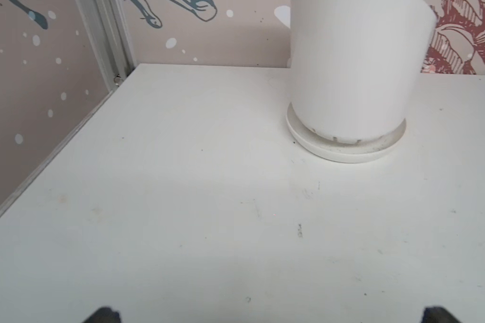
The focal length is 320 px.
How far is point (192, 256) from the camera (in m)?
0.224
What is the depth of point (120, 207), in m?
0.259
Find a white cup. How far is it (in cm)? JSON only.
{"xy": [363, 22], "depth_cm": 20.6}
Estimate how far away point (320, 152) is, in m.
0.282
